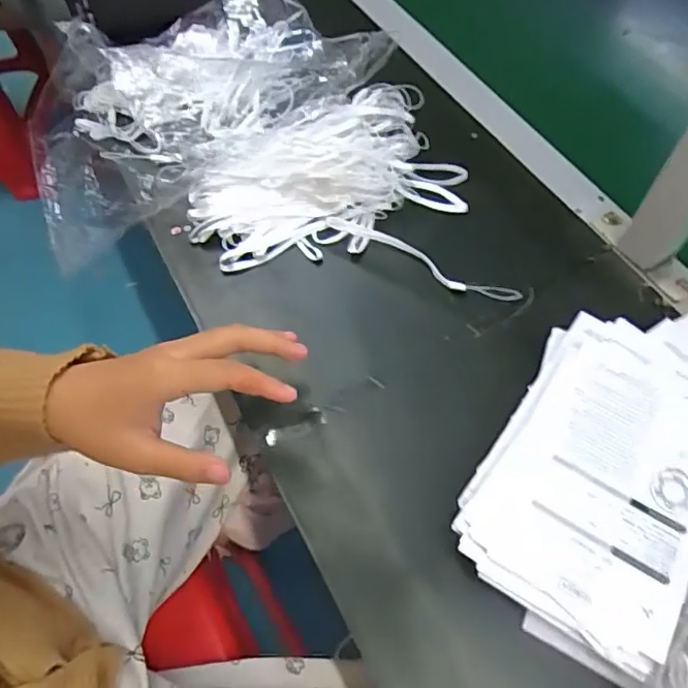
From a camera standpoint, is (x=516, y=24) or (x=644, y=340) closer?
(x=644, y=340)

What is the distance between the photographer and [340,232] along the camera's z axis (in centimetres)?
46.7

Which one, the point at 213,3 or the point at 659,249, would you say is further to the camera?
the point at 213,3

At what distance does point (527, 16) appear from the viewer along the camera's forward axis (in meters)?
0.95

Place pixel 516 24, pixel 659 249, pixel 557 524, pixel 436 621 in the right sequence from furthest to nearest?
pixel 516 24 → pixel 659 249 → pixel 436 621 → pixel 557 524

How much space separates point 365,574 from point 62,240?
0.36 metres

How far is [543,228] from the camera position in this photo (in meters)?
0.47

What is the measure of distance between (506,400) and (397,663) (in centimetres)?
16.9

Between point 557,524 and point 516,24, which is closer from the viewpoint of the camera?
point 557,524

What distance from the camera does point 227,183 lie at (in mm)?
481

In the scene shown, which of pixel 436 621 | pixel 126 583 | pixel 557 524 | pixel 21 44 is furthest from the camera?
pixel 21 44

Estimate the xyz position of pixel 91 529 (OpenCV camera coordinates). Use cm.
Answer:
(-21.1, 15.4, 49.6)

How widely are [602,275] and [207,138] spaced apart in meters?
0.35

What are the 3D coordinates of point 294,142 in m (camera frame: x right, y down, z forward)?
(-0.043, -0.175, 0.498)

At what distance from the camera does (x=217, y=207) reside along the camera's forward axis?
473 mm

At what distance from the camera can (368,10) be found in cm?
61.0

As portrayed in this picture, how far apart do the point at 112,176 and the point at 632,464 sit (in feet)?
1.50

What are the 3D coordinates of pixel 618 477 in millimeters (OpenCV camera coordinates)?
(150, 72, 338)

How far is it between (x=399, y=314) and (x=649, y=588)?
0.735 feet

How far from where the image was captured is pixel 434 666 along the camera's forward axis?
0.35 meters

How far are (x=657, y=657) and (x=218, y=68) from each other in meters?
0.55

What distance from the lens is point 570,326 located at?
39.0 cm

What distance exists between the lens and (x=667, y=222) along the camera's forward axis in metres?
0.42
